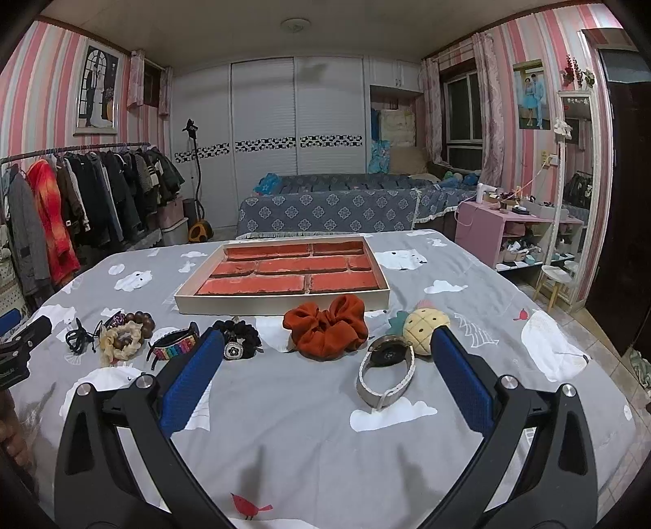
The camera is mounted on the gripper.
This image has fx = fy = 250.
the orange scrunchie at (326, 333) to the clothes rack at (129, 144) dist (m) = 2.766
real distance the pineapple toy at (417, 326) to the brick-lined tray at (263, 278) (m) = 0.299
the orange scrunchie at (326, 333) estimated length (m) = 0.084
